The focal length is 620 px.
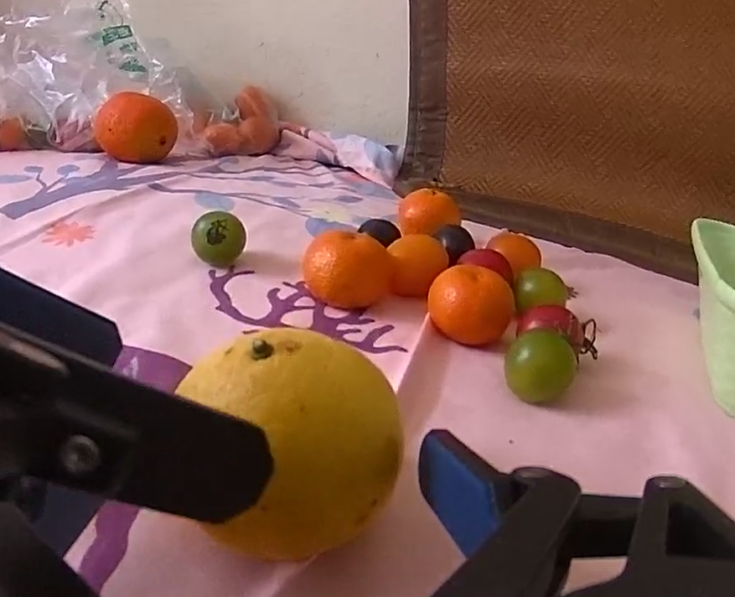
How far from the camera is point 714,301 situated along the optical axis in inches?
9.60

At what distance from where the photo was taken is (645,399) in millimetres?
245

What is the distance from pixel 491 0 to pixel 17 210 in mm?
412

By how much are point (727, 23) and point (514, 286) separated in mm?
325

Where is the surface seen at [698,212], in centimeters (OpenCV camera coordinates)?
(28.0, -6.9, 46.8)

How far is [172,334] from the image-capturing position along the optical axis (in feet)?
0.807

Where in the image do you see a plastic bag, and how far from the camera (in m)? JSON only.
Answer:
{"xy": [43, 40], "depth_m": 0.520}

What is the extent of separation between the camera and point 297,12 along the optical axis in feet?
1.868

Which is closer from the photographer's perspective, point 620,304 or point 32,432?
point 32,432

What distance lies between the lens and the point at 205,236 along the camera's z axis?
0.301 meters

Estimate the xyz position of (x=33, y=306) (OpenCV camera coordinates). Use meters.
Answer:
(-0.093, 0.002, 0.158)

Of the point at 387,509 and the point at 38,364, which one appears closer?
the point at 38,364

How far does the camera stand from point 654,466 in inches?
8.09

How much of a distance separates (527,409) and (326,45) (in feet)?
1.499

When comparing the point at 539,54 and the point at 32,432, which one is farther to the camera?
the point at 539,54

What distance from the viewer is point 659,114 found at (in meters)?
0.457

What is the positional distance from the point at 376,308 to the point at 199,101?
0.375m

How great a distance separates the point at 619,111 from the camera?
471 millimetres
